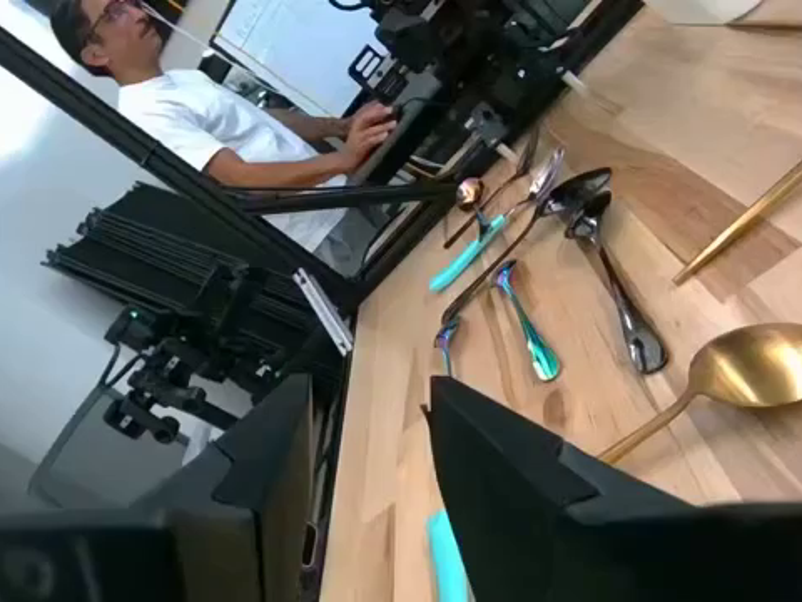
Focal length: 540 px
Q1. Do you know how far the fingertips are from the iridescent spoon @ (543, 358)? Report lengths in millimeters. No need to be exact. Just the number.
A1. 302

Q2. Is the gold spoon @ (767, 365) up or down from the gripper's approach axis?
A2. down

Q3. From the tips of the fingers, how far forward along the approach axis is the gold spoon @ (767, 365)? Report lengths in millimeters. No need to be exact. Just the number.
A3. 116

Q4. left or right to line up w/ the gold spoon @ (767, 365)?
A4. right

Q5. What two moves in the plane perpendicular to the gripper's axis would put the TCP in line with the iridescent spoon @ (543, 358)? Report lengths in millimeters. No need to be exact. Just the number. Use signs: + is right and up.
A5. (140, -114)

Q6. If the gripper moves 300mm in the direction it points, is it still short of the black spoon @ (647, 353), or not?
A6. No.

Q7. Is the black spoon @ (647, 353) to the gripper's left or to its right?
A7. right

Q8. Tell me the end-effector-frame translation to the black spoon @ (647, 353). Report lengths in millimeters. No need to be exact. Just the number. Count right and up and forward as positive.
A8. (169, -79, 177)

